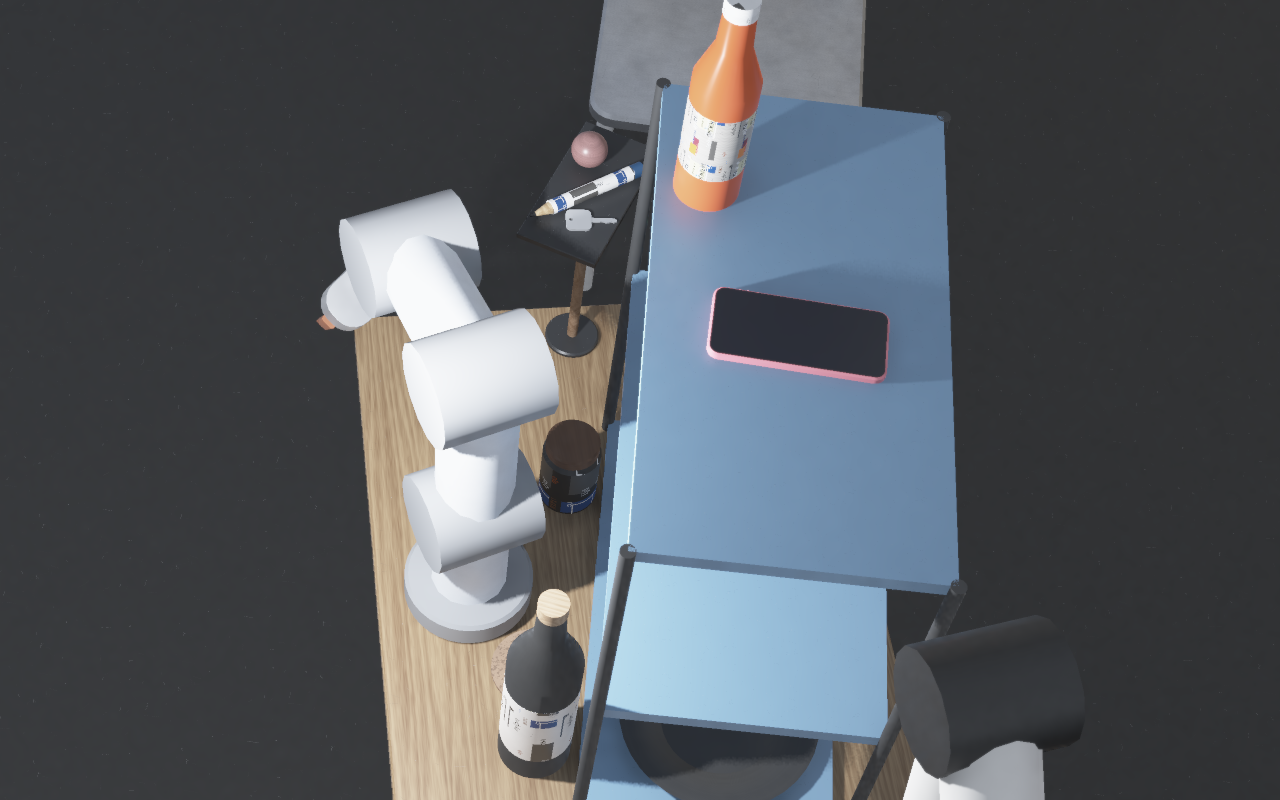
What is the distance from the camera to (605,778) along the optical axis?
6.823ft

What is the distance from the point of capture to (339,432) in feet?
11.102

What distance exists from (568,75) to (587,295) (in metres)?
0.533

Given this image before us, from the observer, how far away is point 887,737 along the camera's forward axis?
1.814 meters

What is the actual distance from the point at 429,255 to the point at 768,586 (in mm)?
463

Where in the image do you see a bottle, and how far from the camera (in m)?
(541, 692), 1.933 m

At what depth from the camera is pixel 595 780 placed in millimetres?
2077

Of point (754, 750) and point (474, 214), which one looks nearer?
point (754, 750)

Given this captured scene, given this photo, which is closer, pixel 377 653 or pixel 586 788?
pixel 586 788

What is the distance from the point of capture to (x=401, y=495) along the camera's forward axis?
2.265m

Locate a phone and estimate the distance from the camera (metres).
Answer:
(798, 335), 1.719 metres

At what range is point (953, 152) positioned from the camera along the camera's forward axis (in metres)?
3.893

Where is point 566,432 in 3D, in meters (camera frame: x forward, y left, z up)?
(2.210, 0.080, -0.035)

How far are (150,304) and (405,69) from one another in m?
0.716

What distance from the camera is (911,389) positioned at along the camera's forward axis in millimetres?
1709

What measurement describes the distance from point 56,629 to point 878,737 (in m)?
1.708

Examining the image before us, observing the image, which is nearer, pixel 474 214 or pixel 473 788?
pixel 473 788

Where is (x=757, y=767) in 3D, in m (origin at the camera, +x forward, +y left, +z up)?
(2.098, -0.121, -0.380)

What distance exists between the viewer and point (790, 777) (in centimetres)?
208.4
